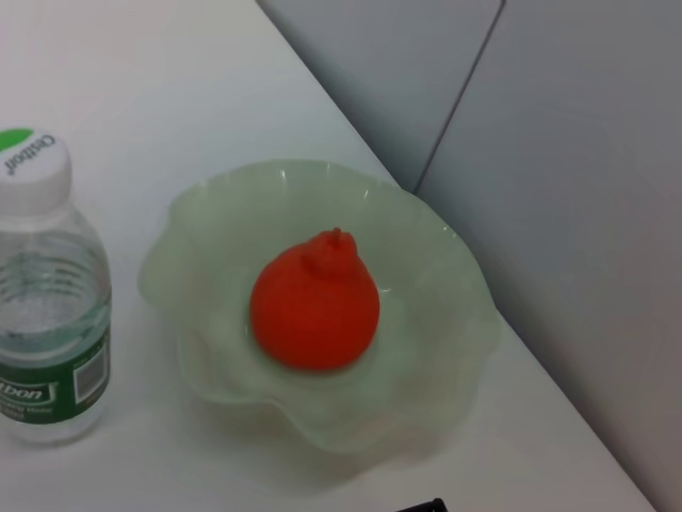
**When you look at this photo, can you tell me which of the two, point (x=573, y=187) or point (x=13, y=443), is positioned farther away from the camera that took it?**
Point (x=573, y=187).

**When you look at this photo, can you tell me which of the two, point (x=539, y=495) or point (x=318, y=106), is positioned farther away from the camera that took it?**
Point (x=318, y=106).

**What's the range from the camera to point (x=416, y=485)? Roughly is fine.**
Around 15 inches.

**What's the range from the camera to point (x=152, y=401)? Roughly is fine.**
Around 15 inches.

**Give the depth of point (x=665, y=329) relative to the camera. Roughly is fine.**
Around 16 inches.

